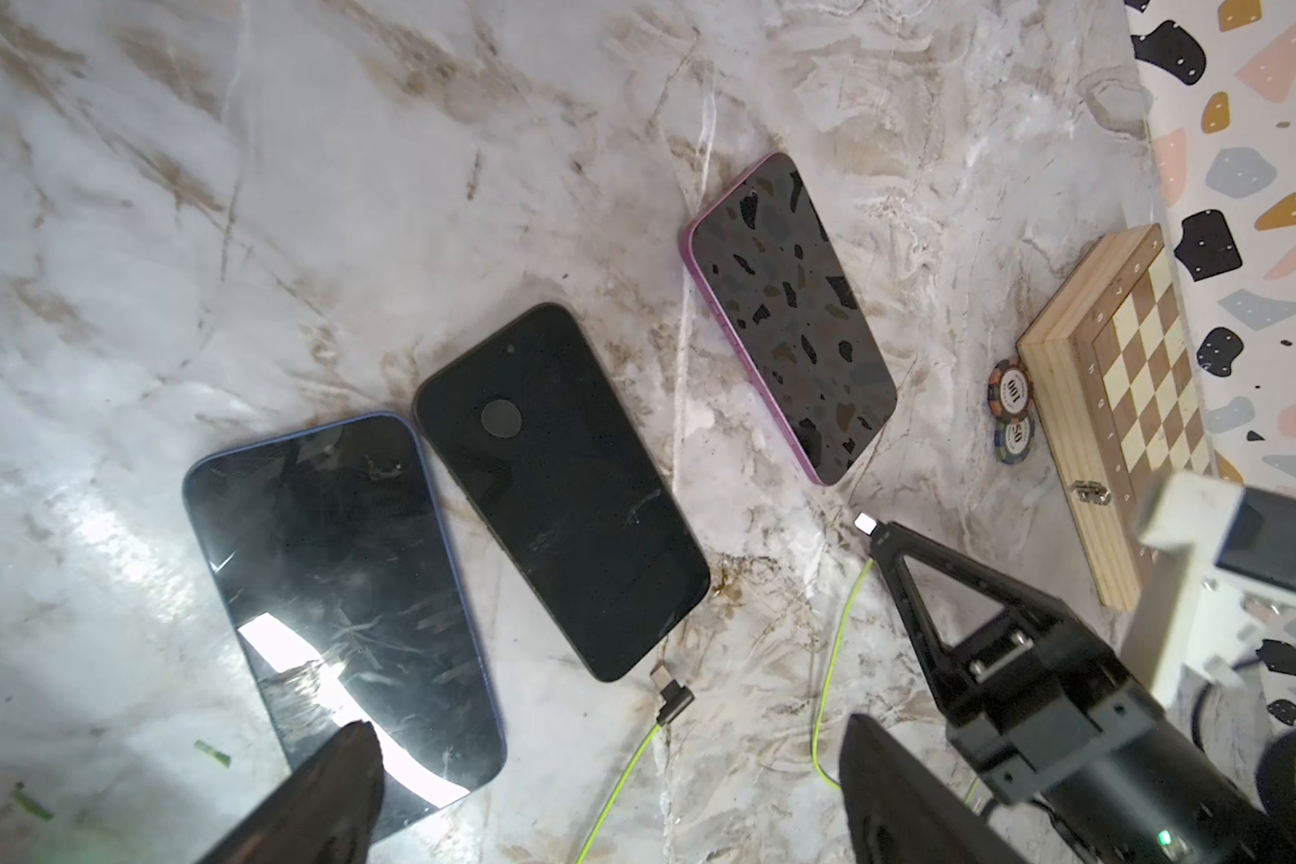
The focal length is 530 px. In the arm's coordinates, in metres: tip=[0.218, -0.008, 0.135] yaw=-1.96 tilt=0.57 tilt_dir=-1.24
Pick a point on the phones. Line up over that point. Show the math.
Phones: at (560, 489)
Going straight down, the gripper lands at: (473, 551)
Offset right in the picture ≈ 0.033 m
Offset up in the picture ≈ 0.022 m
Picture right, in the arm's axes = (cos(yaw), sin(yaw)) = (cos(-1.96), sin(-1.96)) = (-0.379, -0.925)
Picture up, in the arm's axes = (-sin(yaw), cos(yaw)) = (0.925, -0.379)
Move = offset right · picture right + offset up · picture up = 0.033 · (-0.379, -0.925) + 0.022 · (0.925, -0.379) = (0.008, -0.039) m
Goal = tip + move = (0.218, -0.008) + (0.008, -0.039) = (0.226, -0.047) m
Length of the move = √(0.008² + (-0.039)²) = 0.040 m
Already lined up (within 0.02 m)? 0.040 ≥ 0.02, so no
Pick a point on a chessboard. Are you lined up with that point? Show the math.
Chessboard: at (1122, 399)
Going straight down, the gripper lands at: (473, 551)
Offset right in the picture ≈ 0.413 m
Offset up in the picture ≈ 0.053 m
Picture right, in the arm's axes = (cos(yaw), sin(yaw)) = (cos(-1.96), sin(-1.96)) = (-0.379, -0.925)
Picture up, in the arm's axes = (-sin(yaw), cos(yaw)) = (0.925, -0.379)
Move = offset right · picture right + offset up · picture up = 0.413 · (-0.379, -0.925) + 0.053 · (0.925, -0.379) = (-0.108, -0.402) m
Goal = tip + move = (0.218, -0.008) + (-0.108, -0.402) = (0.110, -0.410) m
Length of the move = √((-0.108)² + (-0.402)²) = 0.416 m
Lined up (within 0.02 m)? 0.416 ≥ 0.02, so no
